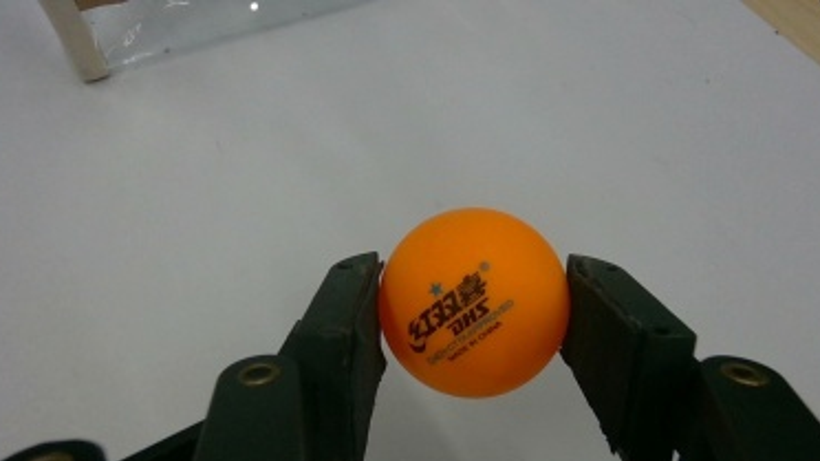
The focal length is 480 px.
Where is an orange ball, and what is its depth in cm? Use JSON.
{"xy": [475, 301], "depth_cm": 7.3}
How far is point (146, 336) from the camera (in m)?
0.157
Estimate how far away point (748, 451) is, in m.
0.053
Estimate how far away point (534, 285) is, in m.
0.079
